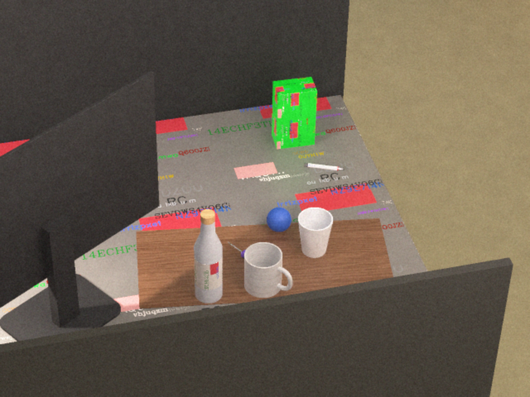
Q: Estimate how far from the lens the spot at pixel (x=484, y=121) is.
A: Depth: 4.99 m.
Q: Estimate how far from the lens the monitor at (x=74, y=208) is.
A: Depth: 2.90 m.
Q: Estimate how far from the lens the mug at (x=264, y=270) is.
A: Depth: 3.05 m.
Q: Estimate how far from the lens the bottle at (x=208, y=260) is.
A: Depth: 3.00 m.
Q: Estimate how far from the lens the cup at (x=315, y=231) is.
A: Depth: 3.13 m.
